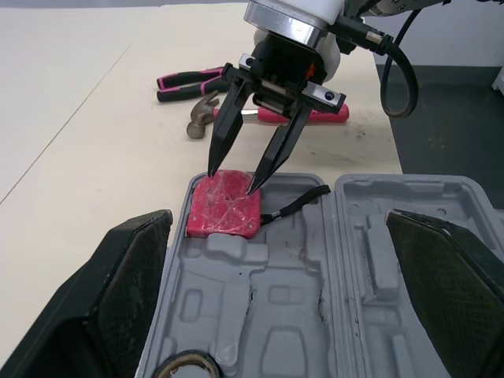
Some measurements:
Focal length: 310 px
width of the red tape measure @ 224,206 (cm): 5.8
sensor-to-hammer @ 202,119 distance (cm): 35.0
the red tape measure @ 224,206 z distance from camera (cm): 25.4
